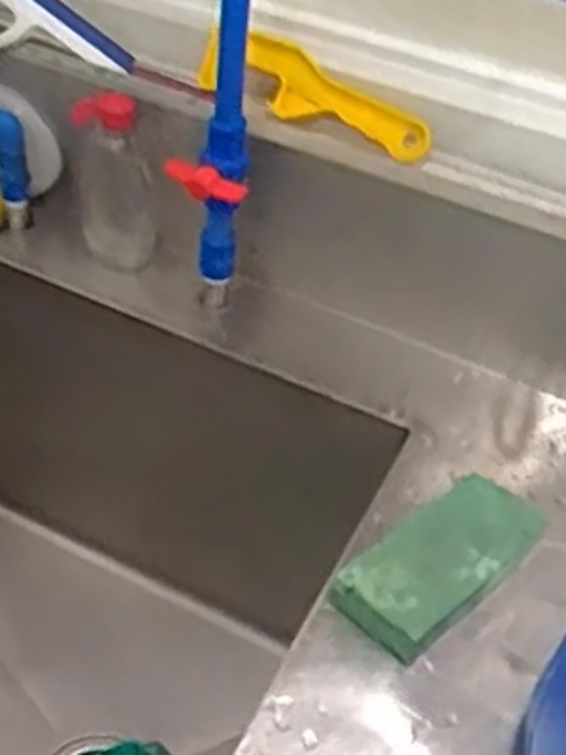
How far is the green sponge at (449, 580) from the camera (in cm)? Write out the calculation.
Edges: (363, 633), (515, 494)
Physical size ≈ 13.9 cm
Apparent size = √((515 − 363)² + (633 − 494)²) = 206 px
Focal length ≈ 1090 px
Depth = focal length × physical size / apparent size = 1090 × 13.9 / 206 = 73.5 cm
